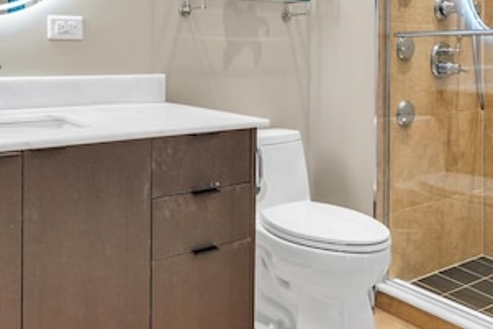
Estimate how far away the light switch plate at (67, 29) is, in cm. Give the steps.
Endpoints: (46, 28), (84, 28)
True span ≈ 13.4 cm
Span in the image = 84 - 46 = 38 px
Focal length ≈ 570 px
Distance from the camera = focal length * true span / span in the image = 570 * 13.4 / 38 = 201.0 cm
